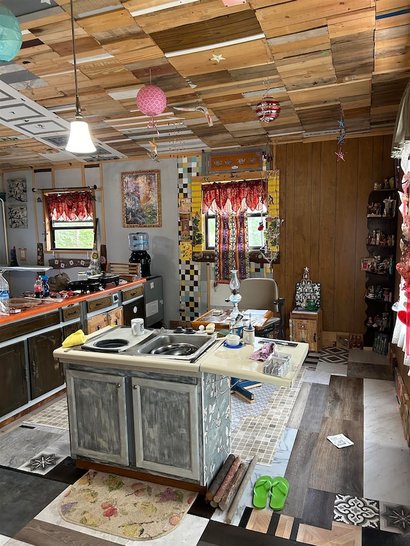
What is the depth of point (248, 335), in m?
3.000
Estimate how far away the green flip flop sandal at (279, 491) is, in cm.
273.0
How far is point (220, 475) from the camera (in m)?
2.805
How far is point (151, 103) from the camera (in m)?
3.818
